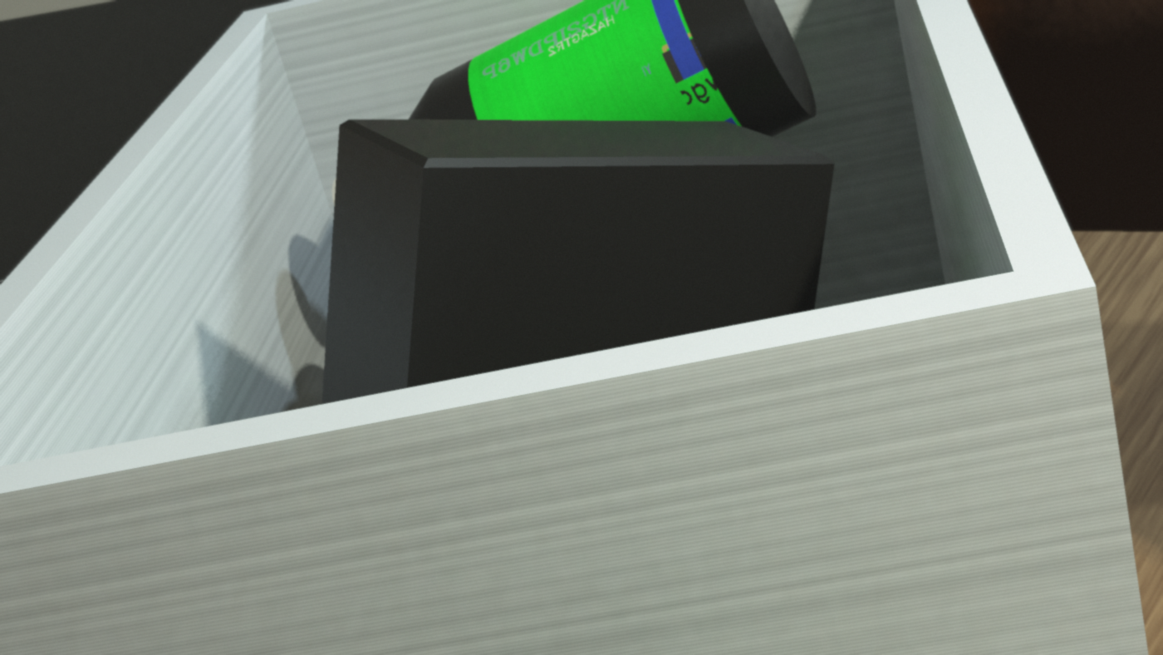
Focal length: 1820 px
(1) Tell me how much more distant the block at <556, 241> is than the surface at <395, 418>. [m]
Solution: 0.088
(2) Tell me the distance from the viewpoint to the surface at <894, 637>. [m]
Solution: 0.273
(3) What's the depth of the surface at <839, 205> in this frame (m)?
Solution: 0.553
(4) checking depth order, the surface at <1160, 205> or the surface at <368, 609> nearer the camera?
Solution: surface at <368, 609>
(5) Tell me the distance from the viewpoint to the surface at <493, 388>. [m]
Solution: 0.264
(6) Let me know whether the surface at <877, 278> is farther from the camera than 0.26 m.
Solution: yes
